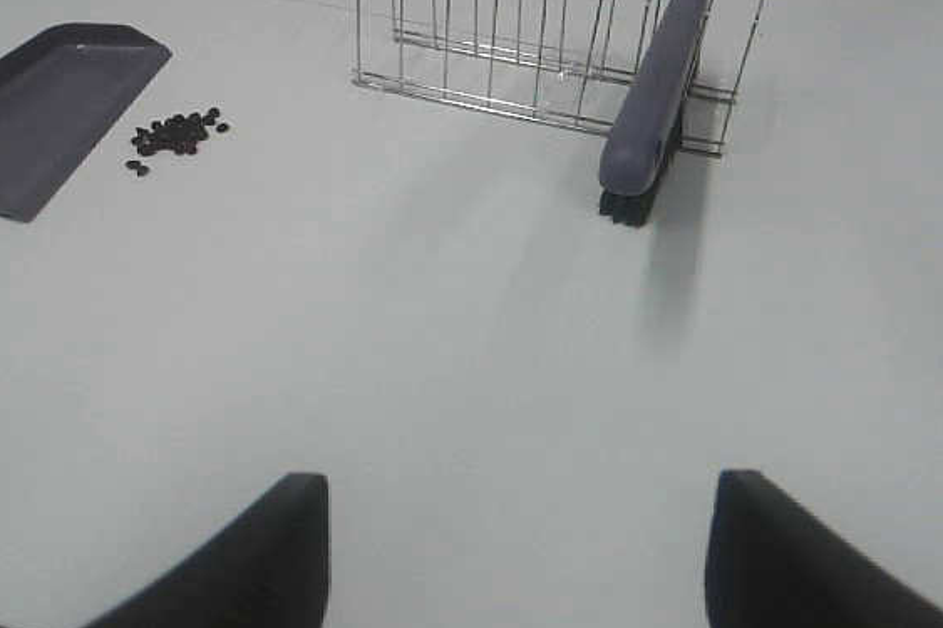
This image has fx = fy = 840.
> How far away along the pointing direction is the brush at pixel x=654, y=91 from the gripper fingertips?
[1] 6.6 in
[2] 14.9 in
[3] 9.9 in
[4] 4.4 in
[2]
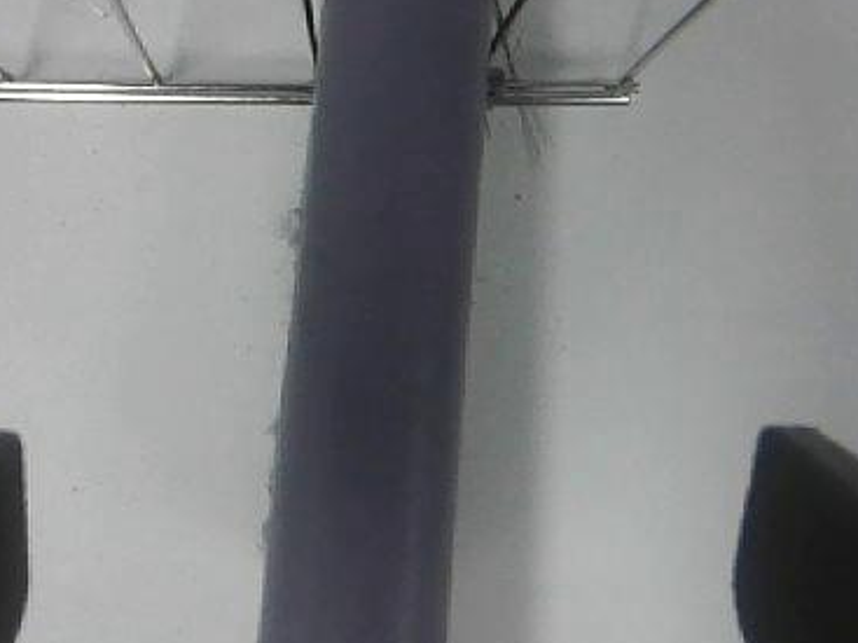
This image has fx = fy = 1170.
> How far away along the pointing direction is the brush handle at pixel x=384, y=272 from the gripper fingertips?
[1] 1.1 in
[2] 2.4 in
[2]
